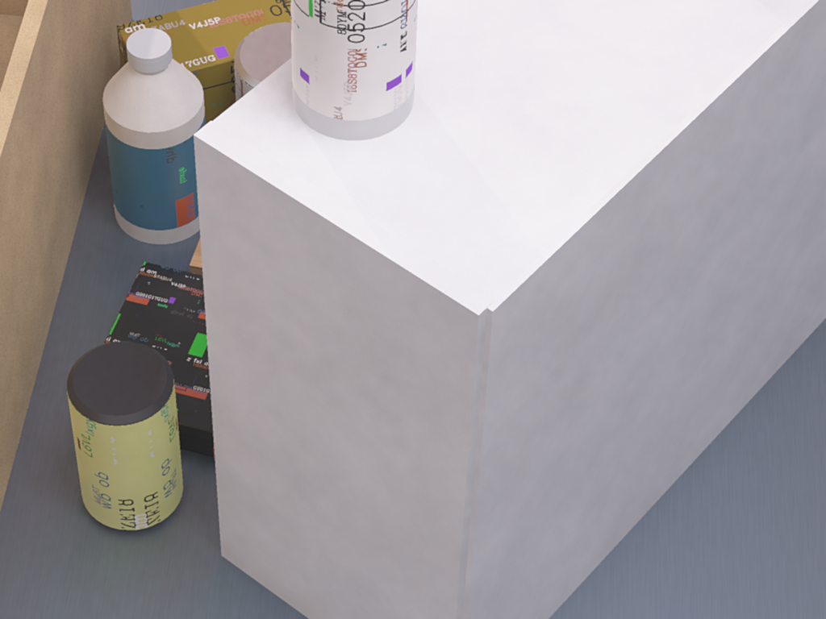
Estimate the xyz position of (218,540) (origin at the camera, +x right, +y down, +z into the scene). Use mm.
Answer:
(-126, 150, 1509)

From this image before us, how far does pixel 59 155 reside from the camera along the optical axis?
159.6 cm

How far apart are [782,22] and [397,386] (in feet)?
0.956

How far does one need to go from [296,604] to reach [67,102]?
392 mm

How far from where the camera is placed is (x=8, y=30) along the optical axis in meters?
1.805

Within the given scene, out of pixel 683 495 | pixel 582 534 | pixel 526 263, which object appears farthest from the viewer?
pixel 683 495

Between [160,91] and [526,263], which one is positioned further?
[160,91]

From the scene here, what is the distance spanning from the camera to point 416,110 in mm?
1219

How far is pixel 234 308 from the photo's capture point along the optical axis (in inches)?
50.72

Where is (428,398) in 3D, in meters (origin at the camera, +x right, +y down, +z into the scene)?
(0.008, 0.046, 1.210)

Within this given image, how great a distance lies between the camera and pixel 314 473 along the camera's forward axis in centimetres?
134.6

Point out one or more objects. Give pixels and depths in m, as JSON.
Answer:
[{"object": "can", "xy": [126, 434], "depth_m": 1.428}]

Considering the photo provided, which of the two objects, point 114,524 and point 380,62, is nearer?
point 380,62

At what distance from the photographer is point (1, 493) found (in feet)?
4.977

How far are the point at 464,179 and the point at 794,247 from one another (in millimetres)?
374

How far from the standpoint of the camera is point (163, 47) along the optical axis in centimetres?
156.5

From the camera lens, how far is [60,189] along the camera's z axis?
1.612 m

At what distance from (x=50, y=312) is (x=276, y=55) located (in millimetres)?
240
